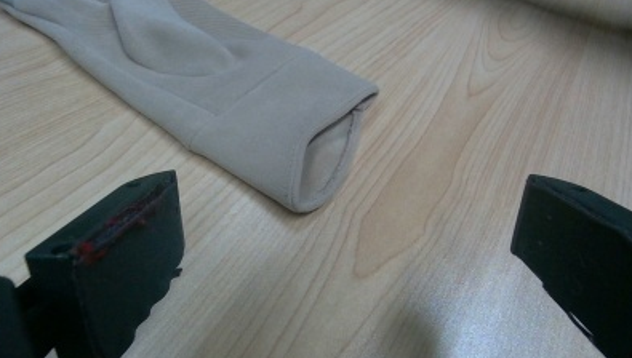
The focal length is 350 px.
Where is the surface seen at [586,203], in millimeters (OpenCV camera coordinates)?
(56, 5, 72)

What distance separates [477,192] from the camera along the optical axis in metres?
0.15

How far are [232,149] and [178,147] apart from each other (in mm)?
25

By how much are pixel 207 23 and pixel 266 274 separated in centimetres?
16.8

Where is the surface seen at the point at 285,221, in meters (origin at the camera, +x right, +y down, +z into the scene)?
(-0.012, 0.016, 0.135)

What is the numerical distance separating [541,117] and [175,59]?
20.3 cm

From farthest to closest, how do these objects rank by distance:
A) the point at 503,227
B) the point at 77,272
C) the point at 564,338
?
the point at 503,227
the point at 564,338
the point at 77,272

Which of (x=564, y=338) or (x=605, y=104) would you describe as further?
(x=605, y=104)

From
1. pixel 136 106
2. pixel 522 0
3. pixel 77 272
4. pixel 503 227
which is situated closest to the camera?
pixel 77 272

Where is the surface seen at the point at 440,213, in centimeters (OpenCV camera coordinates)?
(5.1, 1.4, 14.2)

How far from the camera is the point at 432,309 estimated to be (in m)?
0.12

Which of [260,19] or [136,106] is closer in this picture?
[136,106]

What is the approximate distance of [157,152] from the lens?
0.15m

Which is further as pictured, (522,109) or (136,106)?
(522,109)

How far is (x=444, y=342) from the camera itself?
4.37 inches

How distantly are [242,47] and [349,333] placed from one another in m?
0.17

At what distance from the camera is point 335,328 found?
0.366 ft

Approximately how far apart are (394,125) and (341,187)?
0.05m

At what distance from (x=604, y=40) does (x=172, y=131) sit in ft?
0.97

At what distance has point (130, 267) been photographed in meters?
0.07

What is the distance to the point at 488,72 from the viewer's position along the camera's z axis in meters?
0.21

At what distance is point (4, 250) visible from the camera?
0.390 ft

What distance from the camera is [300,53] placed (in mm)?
202
